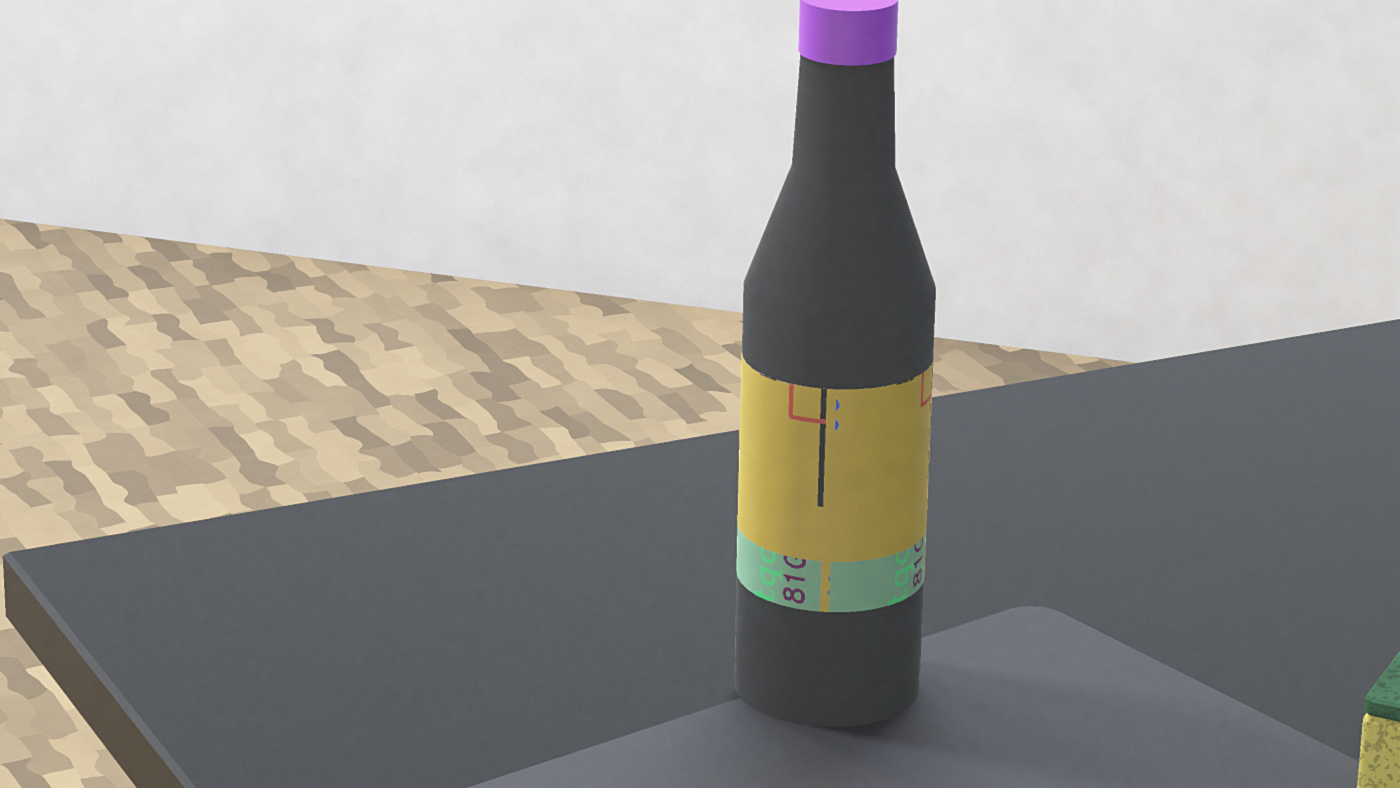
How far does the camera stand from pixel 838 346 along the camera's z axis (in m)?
1.233

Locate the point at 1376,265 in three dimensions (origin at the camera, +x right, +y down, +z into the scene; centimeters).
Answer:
(63.9, -12.1, 381.6)

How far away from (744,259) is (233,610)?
2.667m

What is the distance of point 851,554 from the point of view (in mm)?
1260

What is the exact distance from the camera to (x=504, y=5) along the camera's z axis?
399.5cm

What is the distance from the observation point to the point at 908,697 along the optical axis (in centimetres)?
129.3

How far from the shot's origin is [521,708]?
1296 millimetres

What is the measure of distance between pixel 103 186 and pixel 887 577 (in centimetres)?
302.7

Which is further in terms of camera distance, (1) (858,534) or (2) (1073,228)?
(2) (1073,228)

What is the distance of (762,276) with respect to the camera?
1244 mm

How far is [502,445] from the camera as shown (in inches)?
145.67

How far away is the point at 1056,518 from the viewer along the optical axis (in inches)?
56.96

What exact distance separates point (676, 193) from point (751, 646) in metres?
2.738

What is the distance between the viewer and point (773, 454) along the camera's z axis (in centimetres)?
125.5

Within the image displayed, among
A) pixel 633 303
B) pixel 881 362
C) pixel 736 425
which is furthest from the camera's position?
pixel 633 303

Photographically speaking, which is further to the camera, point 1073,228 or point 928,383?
point 1073,228

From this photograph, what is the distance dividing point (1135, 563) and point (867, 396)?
0.677 feet

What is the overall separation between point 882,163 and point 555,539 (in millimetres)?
249

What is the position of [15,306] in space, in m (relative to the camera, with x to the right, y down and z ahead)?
(-0.680, -0.087, 4.013)

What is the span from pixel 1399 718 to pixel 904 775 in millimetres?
153

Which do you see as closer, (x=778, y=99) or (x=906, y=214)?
(x=906, y=214)

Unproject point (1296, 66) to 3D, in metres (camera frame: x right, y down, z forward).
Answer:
(0.557, -0.306, 3.772)

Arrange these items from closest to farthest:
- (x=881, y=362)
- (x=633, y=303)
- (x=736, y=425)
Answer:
(x=881, y=362), (x=736, y=425), (x=633, y=303)
